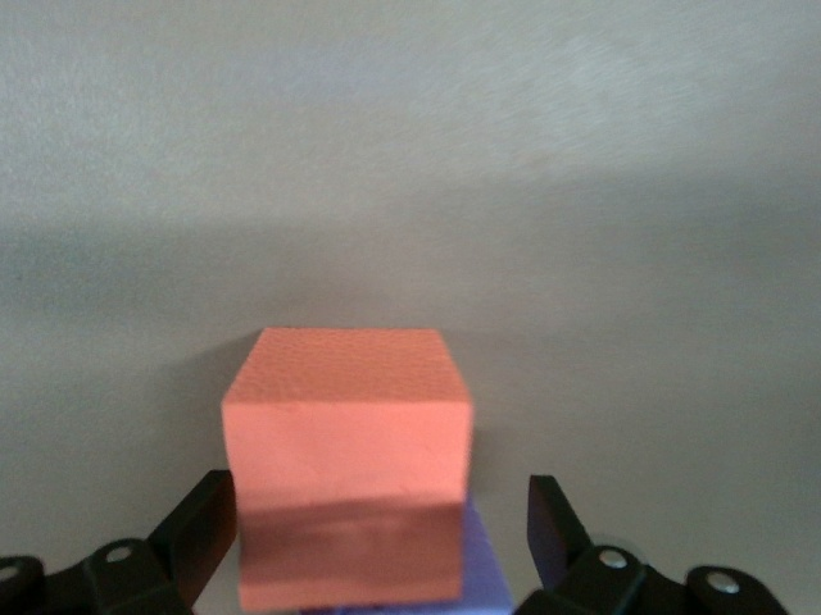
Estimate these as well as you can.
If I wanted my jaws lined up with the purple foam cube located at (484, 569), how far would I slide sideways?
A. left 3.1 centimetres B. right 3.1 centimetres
B
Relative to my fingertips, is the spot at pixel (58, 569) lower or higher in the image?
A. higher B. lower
B
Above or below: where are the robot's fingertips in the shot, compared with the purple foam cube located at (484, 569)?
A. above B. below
A
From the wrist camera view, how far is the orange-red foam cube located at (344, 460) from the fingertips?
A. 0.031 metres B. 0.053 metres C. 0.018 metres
B
